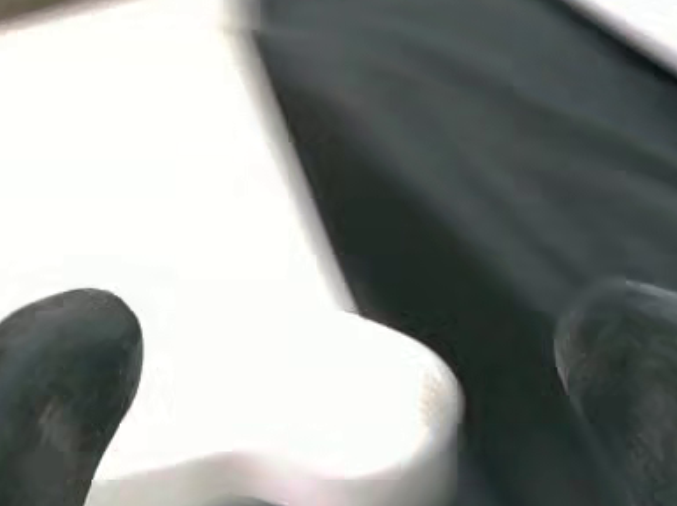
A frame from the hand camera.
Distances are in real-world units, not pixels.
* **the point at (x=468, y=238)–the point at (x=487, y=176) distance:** 5.6cm
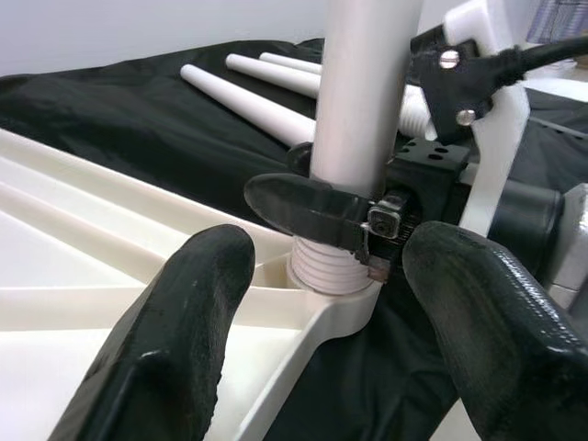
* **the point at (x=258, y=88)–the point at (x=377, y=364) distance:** 44.0cm
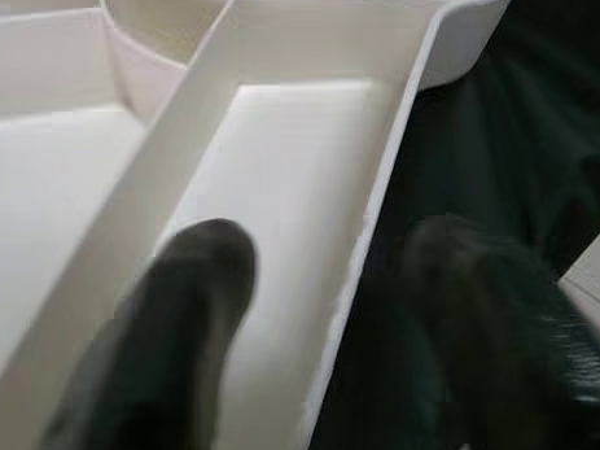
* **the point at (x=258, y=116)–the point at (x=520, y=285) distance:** 14.3cm
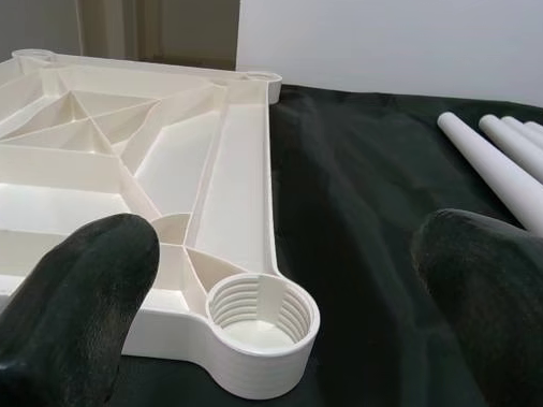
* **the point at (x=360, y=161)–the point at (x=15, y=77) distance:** 43.2cm
